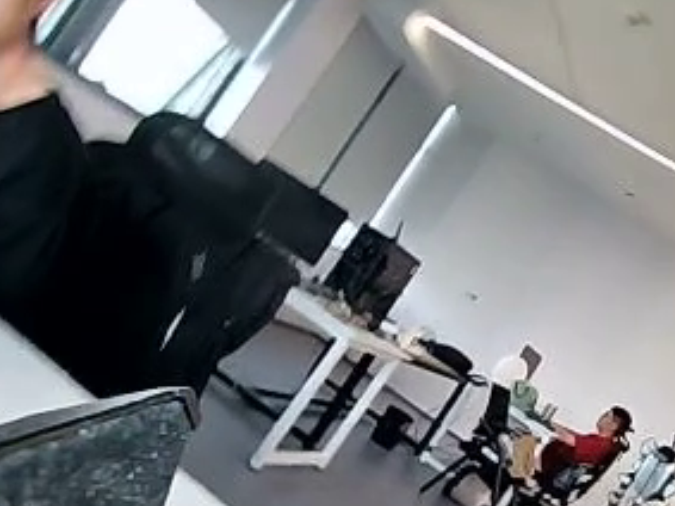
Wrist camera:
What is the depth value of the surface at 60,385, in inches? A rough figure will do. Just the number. 35
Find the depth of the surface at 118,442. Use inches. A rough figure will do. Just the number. 3
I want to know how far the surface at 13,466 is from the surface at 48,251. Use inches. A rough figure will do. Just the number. 43
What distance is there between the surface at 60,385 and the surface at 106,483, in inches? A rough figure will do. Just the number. 34
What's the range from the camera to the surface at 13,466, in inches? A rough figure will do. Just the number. 3
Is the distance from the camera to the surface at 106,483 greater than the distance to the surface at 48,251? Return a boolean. false
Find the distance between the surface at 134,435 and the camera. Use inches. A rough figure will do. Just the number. 3
